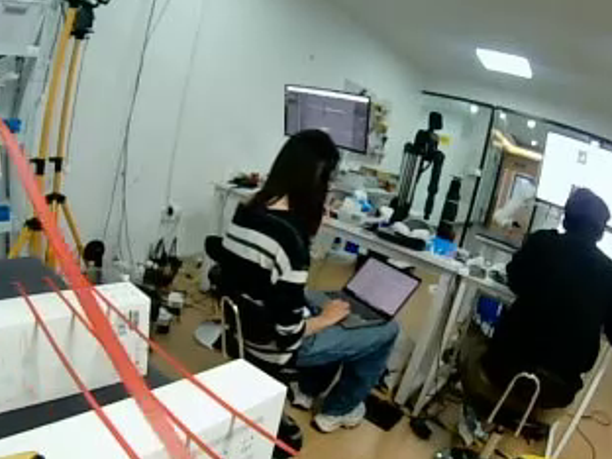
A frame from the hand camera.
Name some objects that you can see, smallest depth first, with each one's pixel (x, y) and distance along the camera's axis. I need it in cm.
- yellow tripod: [77, 22]; 150.8 cm
- laptop: [379, 289]; 155.7 cm
- computer monitor: [346, 116]; 229.9 cm

